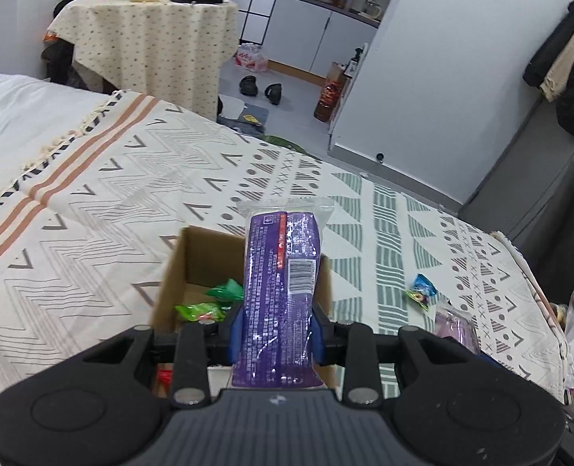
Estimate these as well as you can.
**What is the direct line distance between the long purple snack pack at [279, 287] and the bedspread at [100, 195], in cm? Answer in a sentence.**
It's about 39.9 cm.

**Give me the depth of the bedspread at [100, 195]. Answer in cm. Answer in a sentence.**
It's roughly 40.4 cm from the lens.

**what depth is the open cardboard box at [196, 263] at
Answer in cm. Answer in a sentence.**
That's 31.7 cm.

